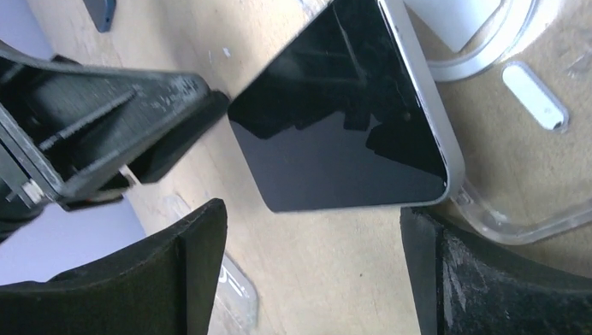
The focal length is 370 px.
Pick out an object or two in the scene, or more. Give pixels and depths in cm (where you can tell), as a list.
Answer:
- clear case [582,155]
- phone [342,120]: 13.5 cm

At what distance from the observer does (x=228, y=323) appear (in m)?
0.431

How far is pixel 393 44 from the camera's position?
10.3 centimetres

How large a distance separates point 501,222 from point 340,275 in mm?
108

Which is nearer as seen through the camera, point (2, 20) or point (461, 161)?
point (461, 161)

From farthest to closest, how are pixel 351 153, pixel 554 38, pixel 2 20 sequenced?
pixel 2 20, pixel 351 153, pixel 554 38

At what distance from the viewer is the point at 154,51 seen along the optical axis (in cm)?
29.4

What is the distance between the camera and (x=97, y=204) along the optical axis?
215 millimetres

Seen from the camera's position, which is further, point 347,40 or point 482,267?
point 347,40

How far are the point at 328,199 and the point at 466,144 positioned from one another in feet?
0.221

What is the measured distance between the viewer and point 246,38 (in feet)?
0.632

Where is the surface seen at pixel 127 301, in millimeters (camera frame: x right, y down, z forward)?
(-32, 26, 73)

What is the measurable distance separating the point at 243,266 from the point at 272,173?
14.7 centimetres

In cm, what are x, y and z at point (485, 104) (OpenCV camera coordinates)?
(5.8, -1.9, 11.0)

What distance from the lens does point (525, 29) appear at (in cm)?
9.4

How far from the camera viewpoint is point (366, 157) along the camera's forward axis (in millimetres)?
133

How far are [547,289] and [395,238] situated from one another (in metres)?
0.107

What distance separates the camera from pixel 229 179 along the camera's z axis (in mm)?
275
